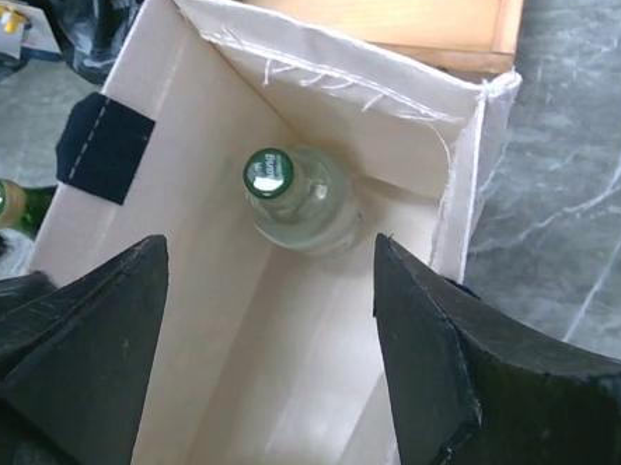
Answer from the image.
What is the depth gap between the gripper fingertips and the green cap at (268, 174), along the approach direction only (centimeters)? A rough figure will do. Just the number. 10
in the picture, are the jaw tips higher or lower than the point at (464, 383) higher
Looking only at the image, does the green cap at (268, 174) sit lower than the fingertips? no
